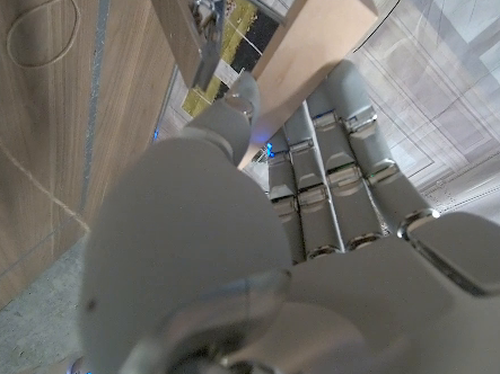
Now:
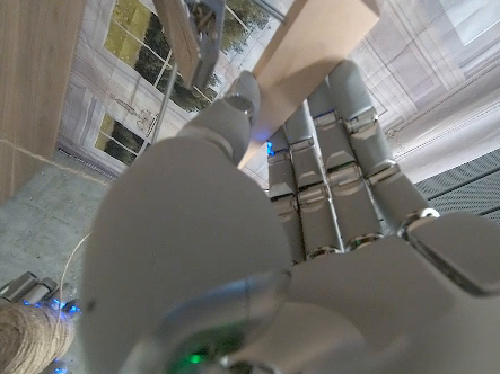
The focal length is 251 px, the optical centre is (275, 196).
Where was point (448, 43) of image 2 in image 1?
[497, 100]
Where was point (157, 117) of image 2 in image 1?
hidden
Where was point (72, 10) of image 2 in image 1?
[164, 83]
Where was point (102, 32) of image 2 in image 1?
[181, 97]
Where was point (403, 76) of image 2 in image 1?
[450, 130]
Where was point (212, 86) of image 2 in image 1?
hidden
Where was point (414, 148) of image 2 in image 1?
[467, 199]
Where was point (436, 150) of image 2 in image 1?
[492, 203]
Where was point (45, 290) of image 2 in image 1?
hidden
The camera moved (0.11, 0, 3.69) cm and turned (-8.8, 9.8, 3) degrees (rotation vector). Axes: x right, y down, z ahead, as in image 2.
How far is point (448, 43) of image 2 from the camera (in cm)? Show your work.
In image 1: (497, 100)
Lens distortion: small, but non-square pixels can throw off triangulation
Estimated depth ≈ 46.0 cm
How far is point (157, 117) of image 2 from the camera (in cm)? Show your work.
In image 1: hidden, so can't triangulate
Estimated depth ≈ 68.0 cm
